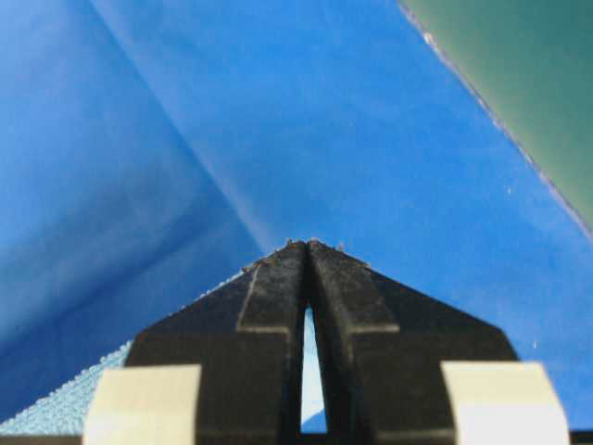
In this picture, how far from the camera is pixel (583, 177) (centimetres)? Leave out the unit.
37.2
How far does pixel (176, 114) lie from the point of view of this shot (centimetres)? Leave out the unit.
35.4
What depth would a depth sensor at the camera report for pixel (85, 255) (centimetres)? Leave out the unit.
32.6
